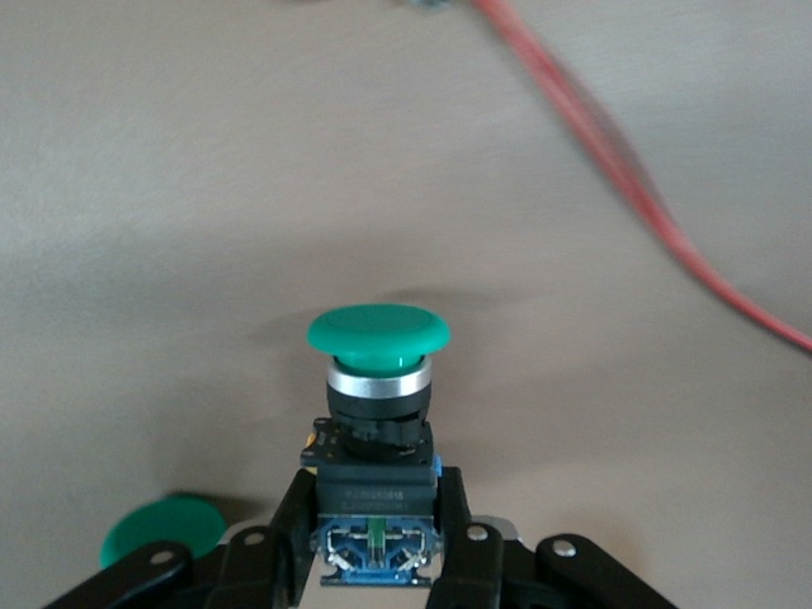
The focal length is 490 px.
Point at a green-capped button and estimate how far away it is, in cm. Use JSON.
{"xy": [373, 339], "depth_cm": 12.6}
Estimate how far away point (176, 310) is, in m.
0.166
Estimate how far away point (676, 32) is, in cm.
14.9
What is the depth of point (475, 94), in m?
0.152
